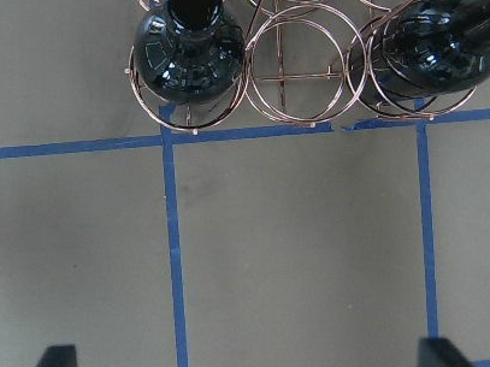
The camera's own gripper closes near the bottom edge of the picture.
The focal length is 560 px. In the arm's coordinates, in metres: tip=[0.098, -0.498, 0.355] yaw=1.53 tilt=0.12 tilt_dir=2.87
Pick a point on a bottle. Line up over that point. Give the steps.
Bottle: pixel (190, 42)
Spot straight below the gripper: (206, 221)
Offset right in the image ≈ -0.013 m
Offset up in the image ≈ 0.117 m
Image right, in the arm's axes = (cos(yaw), sin(yaw)) = (cos(1.53), sin(1.53)) = (0.041, 0.999)
Image up, in the arm's axes = (-sin(yaw), cos(yaw)) = (-0.999, 0.041)
Move = offset right × image right + offset up × image up = -0.013 × (0.041, 0.999) + 0.117 × (-0.999, 0.041) = (-0.117, -0.008) m
New position = tip + move = (0.098, -0.498) + (-0.117, -0.008) = (-0.019, -0.506) m
Distance to move = √((-0.117)² + (-0.008)²) = 0.117 m
Lined up before moving (within 0.02 m)? 0.117 ≥ 0.02, so no
